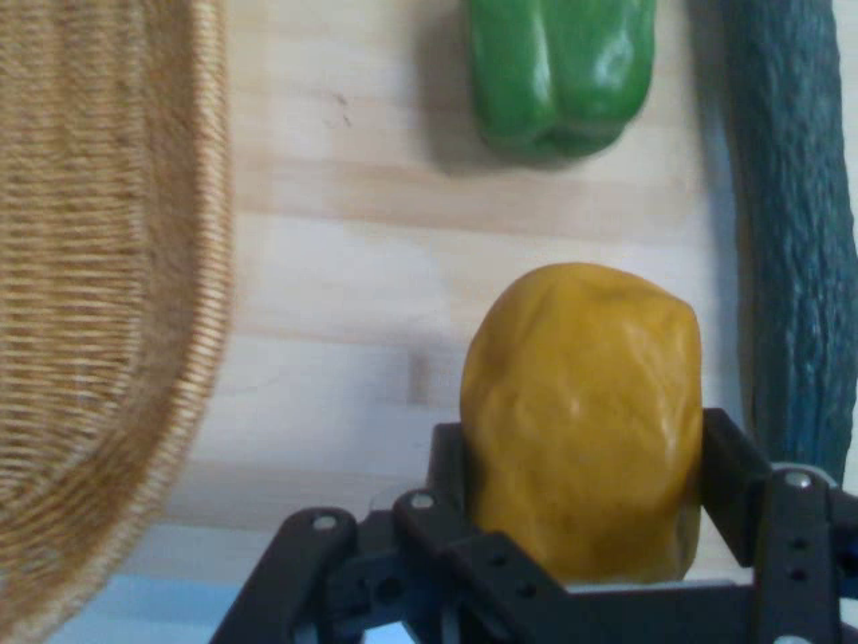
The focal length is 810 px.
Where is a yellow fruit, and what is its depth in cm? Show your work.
Location: (582, 412)
Opposite edges: (463, 423), (701, 423)
Span in pixels = 701 − 463 = 238 px
Real span ≈ 4.8 cm
Distance = focal length × real span ÷ span in pixels = 810 × 4.8 ÷ 238 = 16.3 cm
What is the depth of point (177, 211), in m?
0.296
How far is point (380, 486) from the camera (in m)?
0.300
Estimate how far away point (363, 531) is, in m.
0.138
